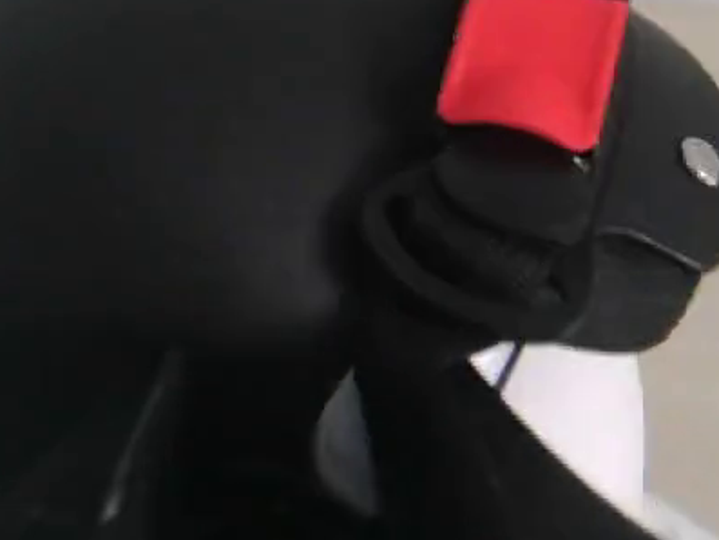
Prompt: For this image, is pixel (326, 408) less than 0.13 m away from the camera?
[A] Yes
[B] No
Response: A

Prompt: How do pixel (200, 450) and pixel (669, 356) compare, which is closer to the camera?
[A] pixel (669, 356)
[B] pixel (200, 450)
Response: B

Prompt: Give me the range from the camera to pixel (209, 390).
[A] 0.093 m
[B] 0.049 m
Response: A

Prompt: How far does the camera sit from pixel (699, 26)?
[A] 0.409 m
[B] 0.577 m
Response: B

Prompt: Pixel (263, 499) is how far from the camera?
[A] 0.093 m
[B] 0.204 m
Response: A

